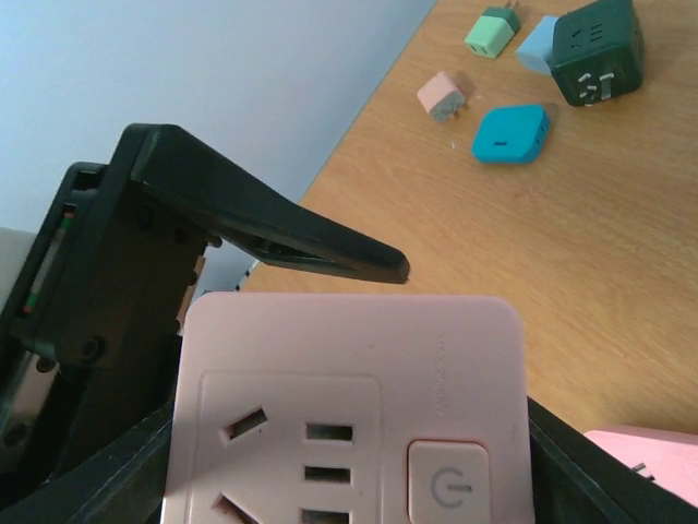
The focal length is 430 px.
> i need the depth for the spot at pixel (450, 370)
Report lengths in millimetres. Digits only.
68
> I need to know which is nearer the camera, the spot at pixel (364, 265) or the spot at pixel (396, 18).
spot at pixel (364, 265)
> depth from camera for the spot at pixel (228, 95)
Report lengths in millimetres. Digits only.
595
> Given the spot at pixel (610, 343) and the spot at pixel (470, 182), return the one farther from the camera.
spot at pixel (470, 182)
> Is the camera more than 230 millimeters away from the spot at pixel (112, 76)?
yes
